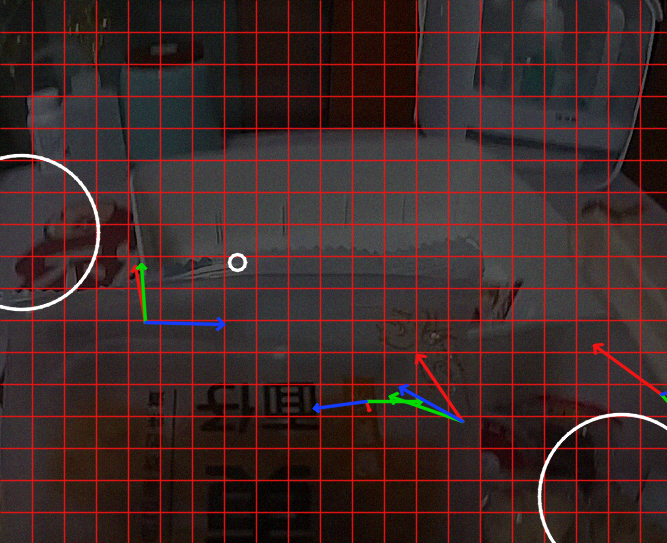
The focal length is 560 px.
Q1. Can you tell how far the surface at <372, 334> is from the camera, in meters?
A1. Somewhere near 0.095 meters.

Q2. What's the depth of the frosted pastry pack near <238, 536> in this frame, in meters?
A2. Depth: 0.071 meters.

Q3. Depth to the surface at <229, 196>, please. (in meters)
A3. Looks like 0.465 meters.

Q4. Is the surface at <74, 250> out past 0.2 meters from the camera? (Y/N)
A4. Y

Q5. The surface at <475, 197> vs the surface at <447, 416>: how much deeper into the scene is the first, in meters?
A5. My estimate is 0.429 meters.

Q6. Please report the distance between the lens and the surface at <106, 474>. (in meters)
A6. 0.072 meters from the camera.

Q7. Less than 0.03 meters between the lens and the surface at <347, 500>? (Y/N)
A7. N

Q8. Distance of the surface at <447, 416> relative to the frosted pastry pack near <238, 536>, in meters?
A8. Approximately 0.040 meters.

